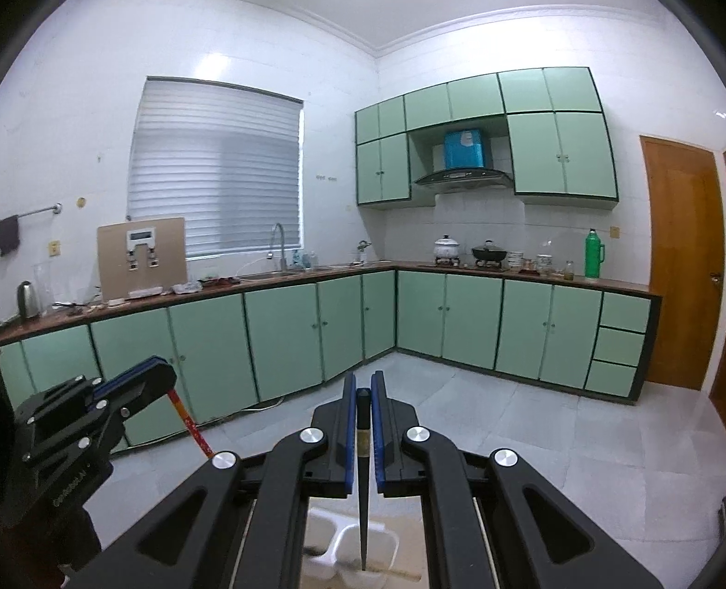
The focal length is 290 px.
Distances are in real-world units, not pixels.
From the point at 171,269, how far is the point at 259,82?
1714 mm

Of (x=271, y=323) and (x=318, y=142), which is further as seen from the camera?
(x=318, y=142)

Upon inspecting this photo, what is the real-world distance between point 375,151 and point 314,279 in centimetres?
153.8

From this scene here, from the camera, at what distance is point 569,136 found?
1.33 m

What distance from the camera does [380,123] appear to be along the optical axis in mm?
2383

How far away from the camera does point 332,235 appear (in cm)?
257.0

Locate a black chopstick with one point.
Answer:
[363,491]

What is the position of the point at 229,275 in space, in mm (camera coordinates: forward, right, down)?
(1864, -952, -145)

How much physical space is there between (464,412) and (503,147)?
219.8cm

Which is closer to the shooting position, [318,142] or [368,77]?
[318,142]

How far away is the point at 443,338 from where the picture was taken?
221.0 centimetres

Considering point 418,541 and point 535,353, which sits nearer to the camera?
point 418,541

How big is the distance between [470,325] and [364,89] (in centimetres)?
276.9

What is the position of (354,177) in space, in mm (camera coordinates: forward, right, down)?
(2693, -86, -1179)

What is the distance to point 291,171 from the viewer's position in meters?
2.16

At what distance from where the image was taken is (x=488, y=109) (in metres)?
1.68

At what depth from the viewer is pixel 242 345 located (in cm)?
145.6

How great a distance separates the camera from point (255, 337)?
150.9cm

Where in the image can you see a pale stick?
(401,574)

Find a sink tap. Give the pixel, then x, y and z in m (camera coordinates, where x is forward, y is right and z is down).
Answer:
[283, 262], at (2.037, -0.585, -0.242)
